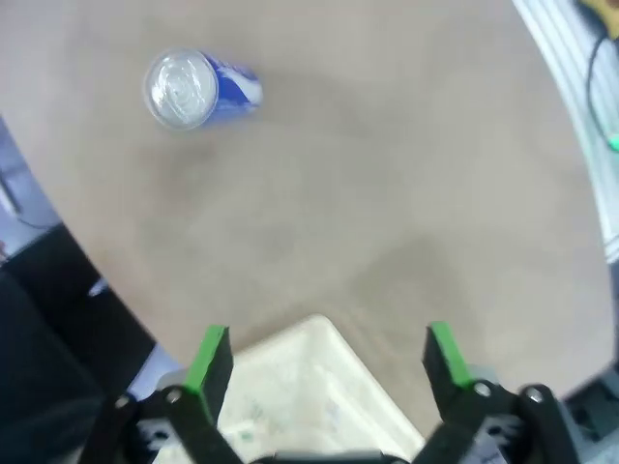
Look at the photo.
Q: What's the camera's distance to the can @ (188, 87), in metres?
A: Estimated at 0.205 m.
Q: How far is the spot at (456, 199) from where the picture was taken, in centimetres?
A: I'd estimate 34.4 cm.
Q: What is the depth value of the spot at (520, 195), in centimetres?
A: I'd estimate 33.5 cm.
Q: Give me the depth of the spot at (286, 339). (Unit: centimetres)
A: 40.3 cm or so.
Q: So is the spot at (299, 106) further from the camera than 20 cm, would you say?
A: Yes.
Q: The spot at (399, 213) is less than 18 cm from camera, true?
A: No.
